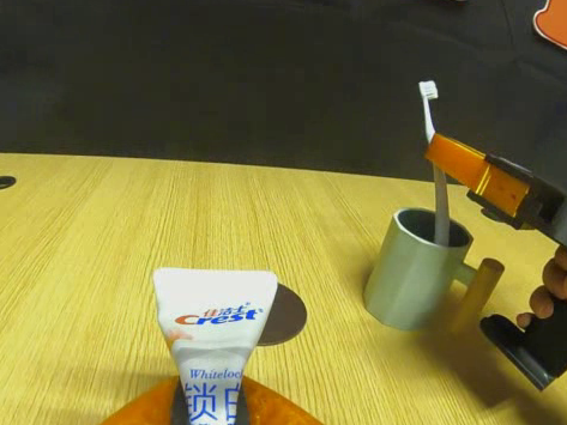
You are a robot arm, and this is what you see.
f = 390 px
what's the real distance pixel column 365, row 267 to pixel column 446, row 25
498 millimetres
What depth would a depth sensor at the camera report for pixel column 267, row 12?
Its depth is about 521 millimetres.
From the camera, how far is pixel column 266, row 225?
Pixel column 266, row 225 sits about 529 millimetres away.
